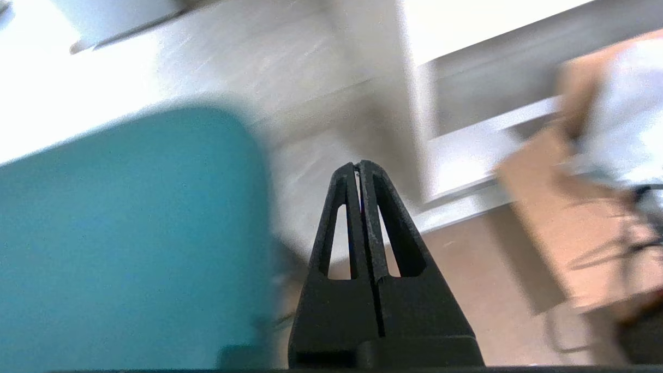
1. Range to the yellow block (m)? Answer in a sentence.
No yellow block in view, so I can't say.
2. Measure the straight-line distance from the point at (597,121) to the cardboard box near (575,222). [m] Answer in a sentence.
The actual distance between the point at (597,121) and the cardboard box near (575,222) is close to 0.163 meters.
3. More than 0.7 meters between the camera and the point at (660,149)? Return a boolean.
false
